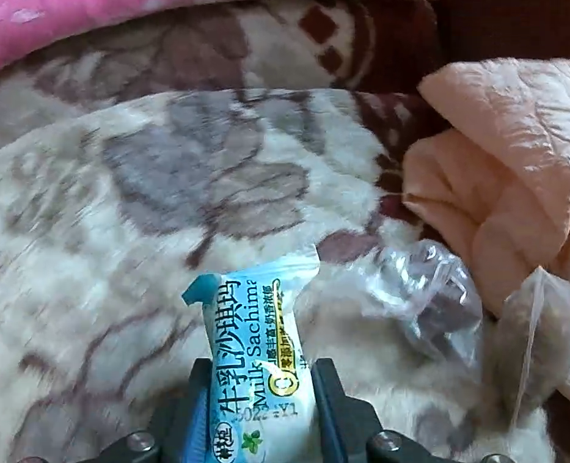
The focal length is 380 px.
### Please tell me whether pixel 559,217 or pixel 99,439 is farther from the camera. Answer in a sentence.
Ranking pixel 559,217 and pixel 99,439 by depth, the farther comes out as pixel 559,217.

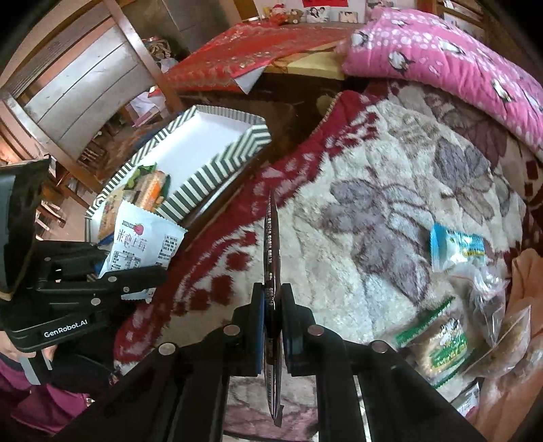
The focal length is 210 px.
### Please tell me whether pixel 366,123 or pixel 373,191 is farther from the camera. Answer in a sentence.
Ranking pixel 366,123 and pixel 373,191 by depth, the farther comes out as pixel 366,123.

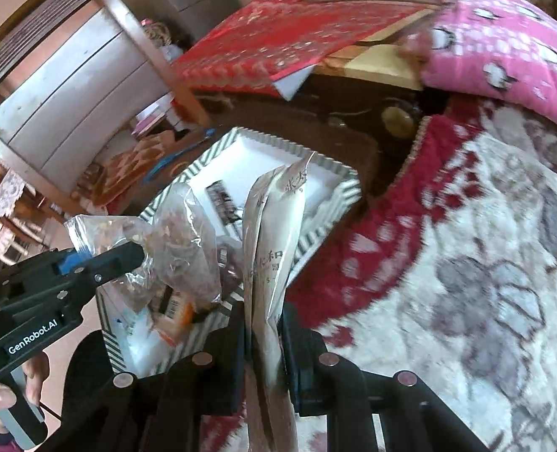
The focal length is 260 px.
### Please tell me whether pixel 143,161 or pixel 417,304 is farther from the camera. Answer in a sentence.
Ranking pixel 143,161 and pixel 417,304 by depth, the farther comes out as pixel 143,161.

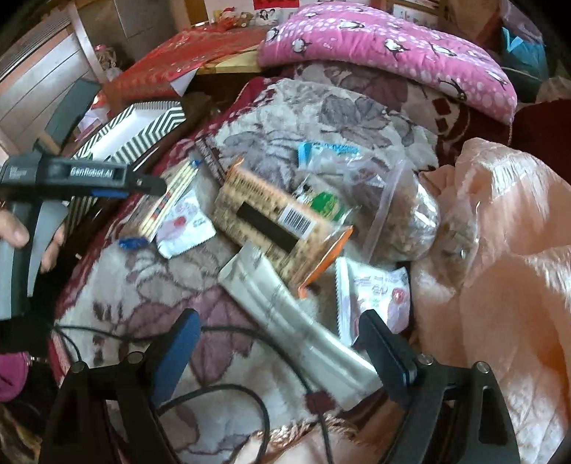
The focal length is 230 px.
### Please tell me whether pixel 301,121 or pixel 386,428 is farther from the camera. Answer in a sentence.
Ranking pixel 301,121 and pixel 386,428 by depth, the farther comes out as pixel 301,121.

